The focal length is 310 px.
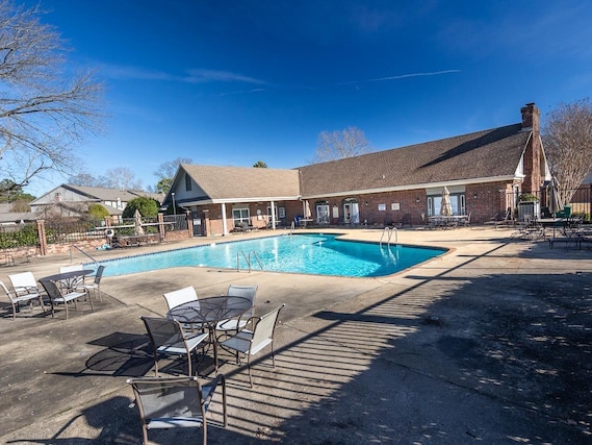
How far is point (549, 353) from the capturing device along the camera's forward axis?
3646 millimetres

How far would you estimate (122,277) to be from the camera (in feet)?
33.6

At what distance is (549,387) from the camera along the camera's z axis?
303 centimetres

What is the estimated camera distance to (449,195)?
20.6 meters

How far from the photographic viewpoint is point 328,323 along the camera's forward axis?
16.9 feet

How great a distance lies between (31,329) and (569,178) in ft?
114

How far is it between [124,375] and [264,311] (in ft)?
8.64

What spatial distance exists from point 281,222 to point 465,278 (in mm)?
23479

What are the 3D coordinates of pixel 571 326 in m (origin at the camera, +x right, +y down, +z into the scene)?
(3.97, 1.50, 4.30)

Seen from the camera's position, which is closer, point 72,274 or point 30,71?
point 72,274

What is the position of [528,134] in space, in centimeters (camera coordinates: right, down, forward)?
(1486, -559, 1923)

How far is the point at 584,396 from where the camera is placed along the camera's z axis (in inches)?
112

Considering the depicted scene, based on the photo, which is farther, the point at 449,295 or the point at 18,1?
the point at 18,1

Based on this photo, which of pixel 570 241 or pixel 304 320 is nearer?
pixel 304 320

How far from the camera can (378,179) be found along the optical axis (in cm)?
2460

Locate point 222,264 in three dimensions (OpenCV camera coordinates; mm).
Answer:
(-3435, 1944, 14364)

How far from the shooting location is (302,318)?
547 centimetres

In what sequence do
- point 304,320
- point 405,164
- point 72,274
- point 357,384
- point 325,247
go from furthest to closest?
point 405,164, point 325,247, point 72,274, point 304,320, point 357,384

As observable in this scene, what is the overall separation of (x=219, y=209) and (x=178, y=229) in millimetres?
3591

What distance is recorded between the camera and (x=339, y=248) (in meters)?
17.0

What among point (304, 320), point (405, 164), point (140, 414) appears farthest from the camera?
point (405, 164)

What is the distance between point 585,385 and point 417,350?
1.63 m

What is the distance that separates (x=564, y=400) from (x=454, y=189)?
19895 mm
